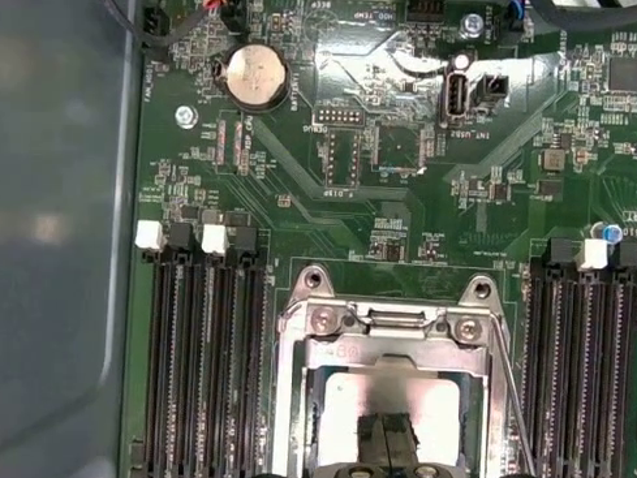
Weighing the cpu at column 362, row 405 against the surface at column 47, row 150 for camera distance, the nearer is the surface at column 47, row 150.
